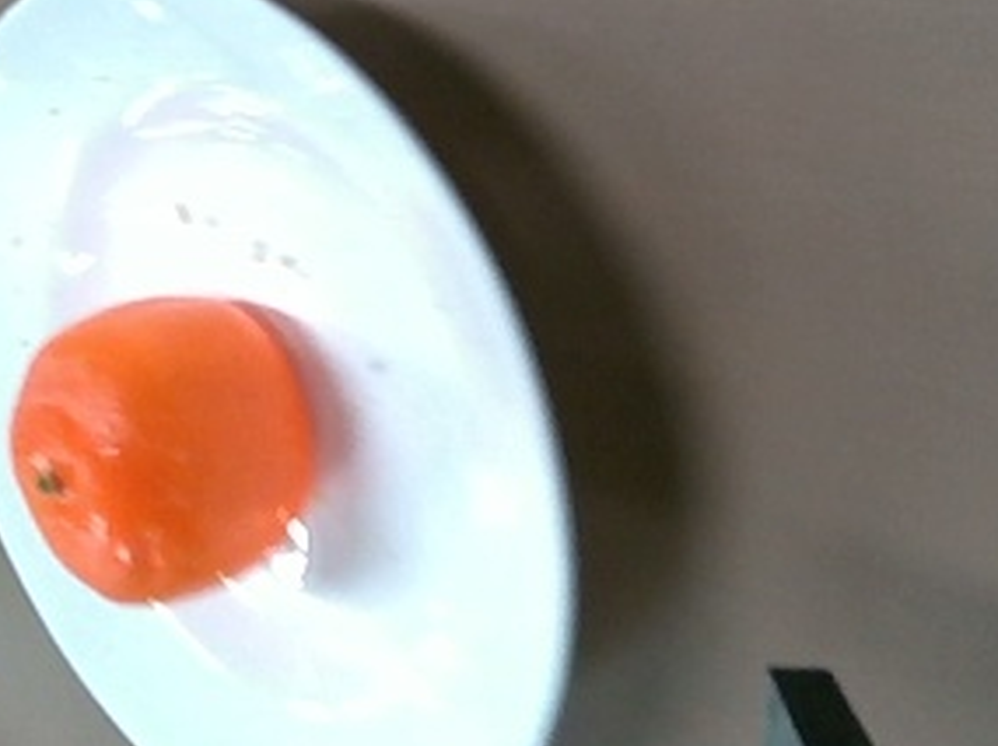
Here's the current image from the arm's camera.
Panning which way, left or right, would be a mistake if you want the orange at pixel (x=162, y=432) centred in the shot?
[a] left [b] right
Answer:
b
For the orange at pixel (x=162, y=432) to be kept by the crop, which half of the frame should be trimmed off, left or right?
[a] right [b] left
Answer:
a
